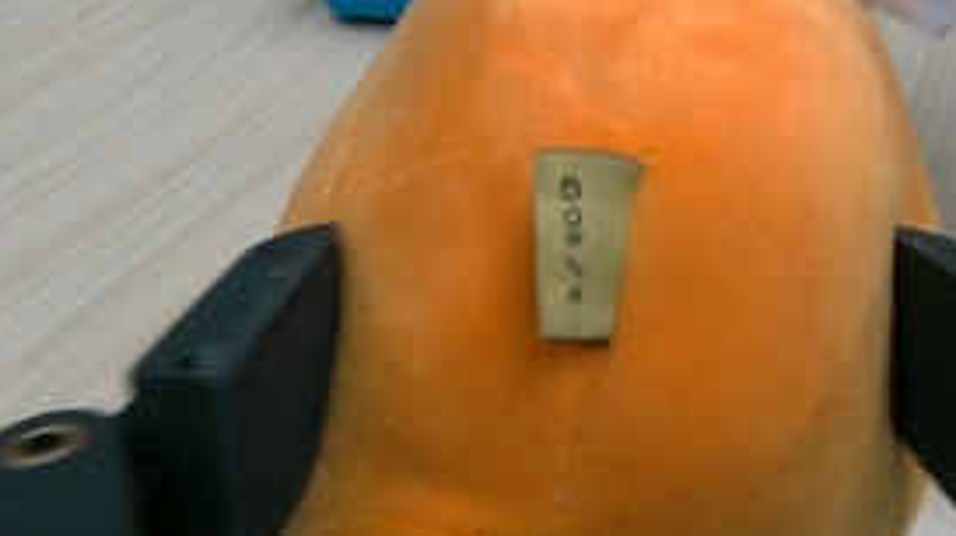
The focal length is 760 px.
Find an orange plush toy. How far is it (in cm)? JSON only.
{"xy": [604, 239], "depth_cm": 7.8}
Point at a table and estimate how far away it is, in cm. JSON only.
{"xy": [8, 152], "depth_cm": 26.7}
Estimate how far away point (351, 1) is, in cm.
30.9
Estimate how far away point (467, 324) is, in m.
0.080
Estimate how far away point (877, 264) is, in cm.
8.4
